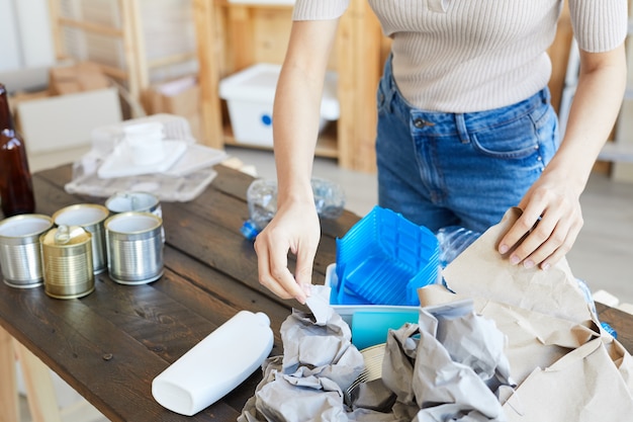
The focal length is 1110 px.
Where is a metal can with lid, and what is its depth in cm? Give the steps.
Location: (67, 262)
Edges: (65, 225), (69, 298)
Apparent span = √((69 - 65)² + (298 - 225)²) = 73 px
Physical span ≈ 10.3 cm
Depth = focal length × physical span / apparent span = 1110 × 10.3 / 73 = 156.6 cm
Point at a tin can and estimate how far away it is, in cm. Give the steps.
Location: (134, 247)
Edges: (131, 212), (137, 283)
Apparent span = √((137 - 131)² + (283 - 212)²) = 71 px
Physical span ≈ 10.5 cm
Depth = focal length × physical span / apparent span = 1110 × 10.5 / 71 = 164.2 cm
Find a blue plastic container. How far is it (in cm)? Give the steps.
Location: (385, 260)
Edges: (333, 286), (436, 239)
Apparent span = √((436 - 333)² + (286 - 239)²) = 113 px
Physical span ≈ 15.6 cm
Depth = focal length × physical span / apparent span = 1110 × 15.6 / 113 = 153.2 cm
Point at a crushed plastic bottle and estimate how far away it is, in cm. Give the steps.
Location: (269, 202)
Edges: (249, 209), (344, 194)
Apparent span = √((344 - 249)² + (209 - 194)²) = 96 px
Physical span ≈ 16.0 cm
Depth = focal length × physical span / apparent span = 1110 × 16.0 / 96 = 185.0 cm
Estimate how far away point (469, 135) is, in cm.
163.9
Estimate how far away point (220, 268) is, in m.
1.68
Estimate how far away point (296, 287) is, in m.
1.32
